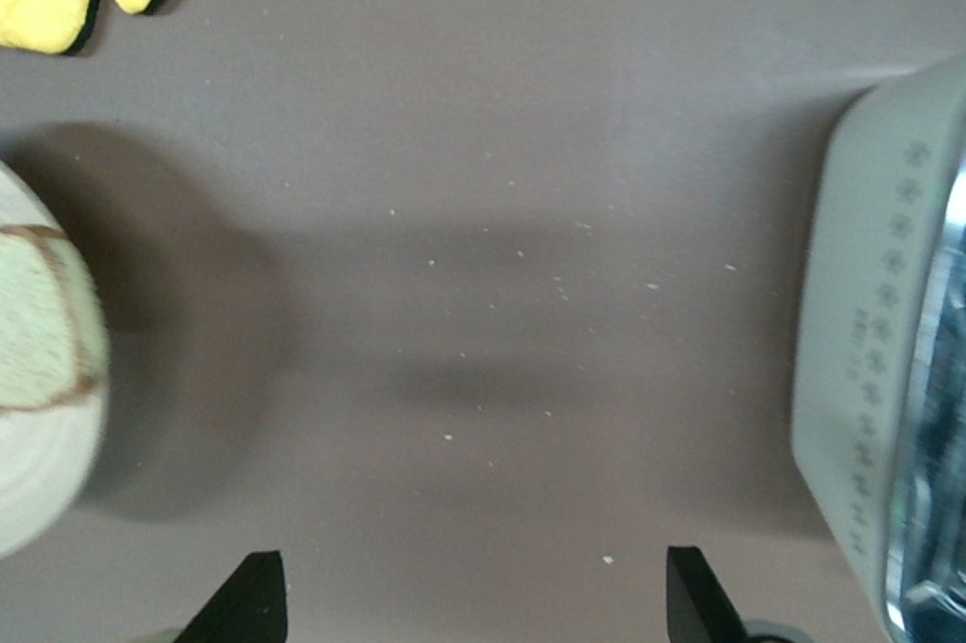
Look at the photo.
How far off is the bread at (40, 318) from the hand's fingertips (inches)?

From the fingertips, the distance to the bread at (40, 318) comes to 13.6 inches.

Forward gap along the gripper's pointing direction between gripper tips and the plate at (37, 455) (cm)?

To be level with the plate at (37, 455), the gripper must still advance 23.1 centimetres.

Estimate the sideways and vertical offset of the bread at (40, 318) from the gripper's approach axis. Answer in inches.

Aligning the claw with the bread at (40, 318) in the gripper's own frame takes 10.5 inches left and 1.5 inches up.

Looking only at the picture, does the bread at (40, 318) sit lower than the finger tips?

No.

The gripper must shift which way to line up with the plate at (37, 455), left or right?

To center on the plate at (37, 455), the arm must translate left.

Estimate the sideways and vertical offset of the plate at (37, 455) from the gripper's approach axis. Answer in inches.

The alignment correction needed for the plate at (37, 455) in the end effector's frame is 11.2 inches left and 1.9 inches down.

